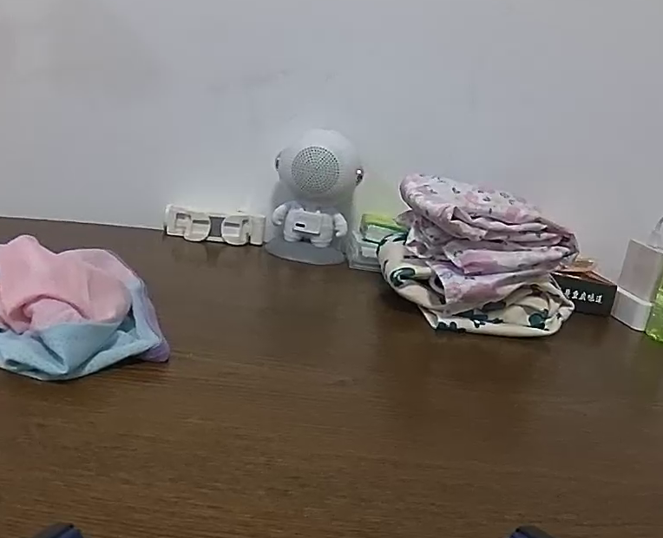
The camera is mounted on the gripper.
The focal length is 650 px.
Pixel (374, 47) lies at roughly 68 centimetres from the camera.
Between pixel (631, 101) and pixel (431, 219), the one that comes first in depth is pixel (431, 219).
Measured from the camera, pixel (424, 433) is 33 centimetres away.
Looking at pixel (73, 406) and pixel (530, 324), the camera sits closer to pixel (73, 406).
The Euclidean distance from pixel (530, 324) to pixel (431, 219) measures 13 centimetres.
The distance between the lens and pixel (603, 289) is 65 centimetres.
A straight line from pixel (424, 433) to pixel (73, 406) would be 18 centimetres long.
